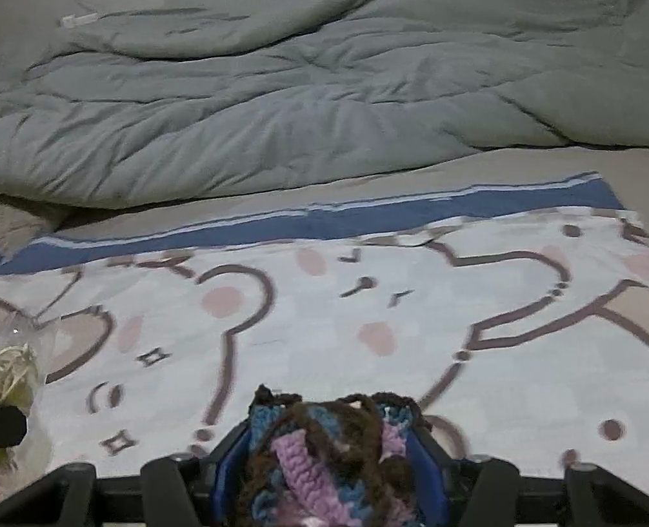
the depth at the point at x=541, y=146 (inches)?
Close to 27.3 in.
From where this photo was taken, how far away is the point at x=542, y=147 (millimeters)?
693 mm, roughly.
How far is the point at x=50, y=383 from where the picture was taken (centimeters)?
It's 43.7 cm away.
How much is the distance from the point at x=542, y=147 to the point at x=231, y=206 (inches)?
They're about 19.0 in apart.
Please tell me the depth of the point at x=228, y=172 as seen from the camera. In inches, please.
The camera is 27.4 in from the point at x=228, y=172.
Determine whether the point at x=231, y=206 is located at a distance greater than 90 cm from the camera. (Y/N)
N
